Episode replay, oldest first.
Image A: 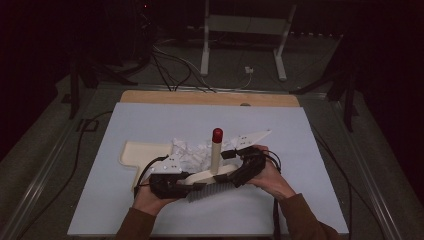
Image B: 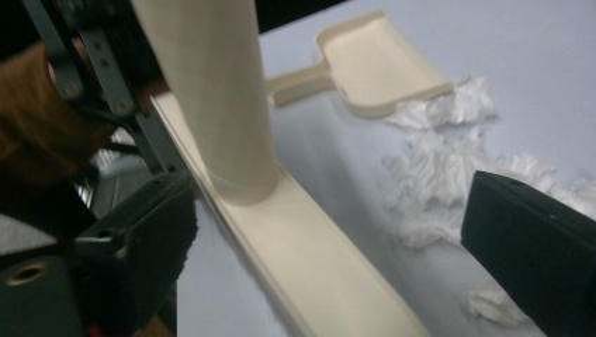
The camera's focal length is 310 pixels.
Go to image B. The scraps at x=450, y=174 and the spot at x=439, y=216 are 4 cm apart.
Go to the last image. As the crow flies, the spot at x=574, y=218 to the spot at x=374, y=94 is 27 cm.
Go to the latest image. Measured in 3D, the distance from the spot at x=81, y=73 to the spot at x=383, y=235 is 22 cm.
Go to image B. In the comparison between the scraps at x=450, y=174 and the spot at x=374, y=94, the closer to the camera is the scraps at x=450, y=174.
